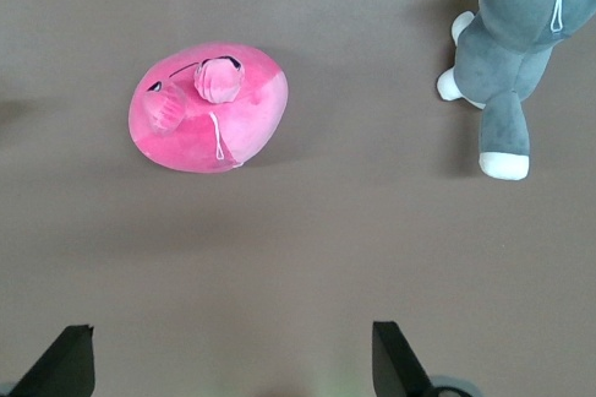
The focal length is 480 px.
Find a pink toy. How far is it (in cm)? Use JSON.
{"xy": [208, 104], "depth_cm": 48.2}
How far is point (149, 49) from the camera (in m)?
0.623
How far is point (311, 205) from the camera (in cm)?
66.0
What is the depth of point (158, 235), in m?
0.674
